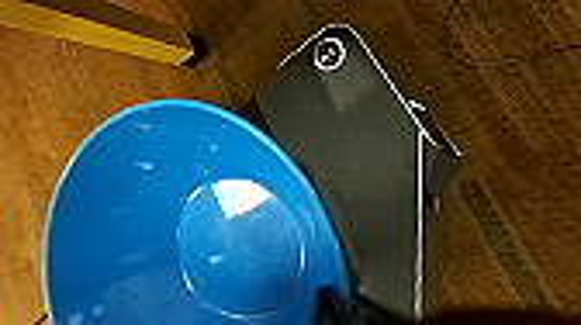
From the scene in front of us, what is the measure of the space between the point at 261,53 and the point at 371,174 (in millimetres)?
568

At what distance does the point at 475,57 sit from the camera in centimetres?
68.1

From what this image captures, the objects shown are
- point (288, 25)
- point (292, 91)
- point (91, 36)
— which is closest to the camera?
point (292, 91)

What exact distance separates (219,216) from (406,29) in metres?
0.71

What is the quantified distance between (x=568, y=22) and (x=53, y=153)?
1.85 meters

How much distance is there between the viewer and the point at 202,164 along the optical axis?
0.609 feet

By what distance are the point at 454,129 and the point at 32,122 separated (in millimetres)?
1796

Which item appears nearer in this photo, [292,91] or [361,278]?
[361,278]

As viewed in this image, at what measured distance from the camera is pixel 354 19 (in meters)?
0.78

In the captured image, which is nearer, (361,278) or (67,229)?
(67,229)

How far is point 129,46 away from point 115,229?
29.96 inches

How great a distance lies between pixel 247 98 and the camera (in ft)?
3.11

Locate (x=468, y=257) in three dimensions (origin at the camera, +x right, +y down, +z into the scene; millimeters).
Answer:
(425, 227, 743)

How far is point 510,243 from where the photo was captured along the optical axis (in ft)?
2.31

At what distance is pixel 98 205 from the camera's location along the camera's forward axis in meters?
0.17

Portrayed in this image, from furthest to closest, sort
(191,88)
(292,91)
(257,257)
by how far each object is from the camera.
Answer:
(191,88) > (292,91) > (257,257)

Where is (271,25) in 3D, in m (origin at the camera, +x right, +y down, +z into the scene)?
(-0.052, -0.387, 0.883)

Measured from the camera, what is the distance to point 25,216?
1.63 metres

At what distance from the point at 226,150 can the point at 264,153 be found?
0.106 ft

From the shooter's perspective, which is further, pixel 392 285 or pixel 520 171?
pixel 520 171

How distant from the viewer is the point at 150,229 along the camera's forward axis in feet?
0.62

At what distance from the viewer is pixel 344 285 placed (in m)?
0.12

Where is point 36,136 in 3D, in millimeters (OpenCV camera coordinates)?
(-1218, -124, 1498)
